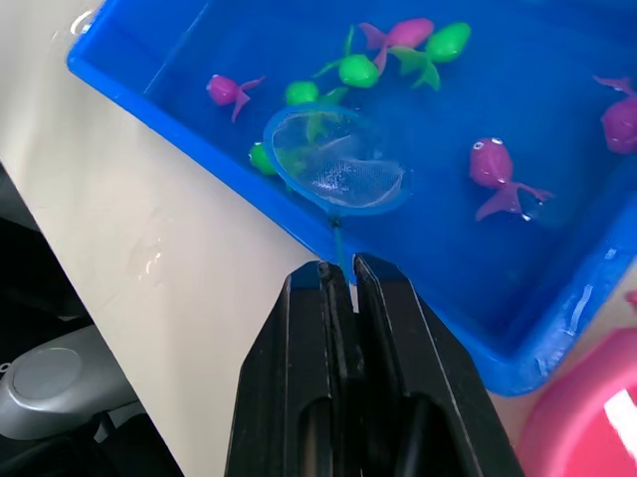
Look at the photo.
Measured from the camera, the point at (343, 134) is 7 inches away.
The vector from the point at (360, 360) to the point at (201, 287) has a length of 8 inches.
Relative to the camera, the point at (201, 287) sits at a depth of 10 inches.
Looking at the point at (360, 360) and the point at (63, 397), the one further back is the point at (63, 397).
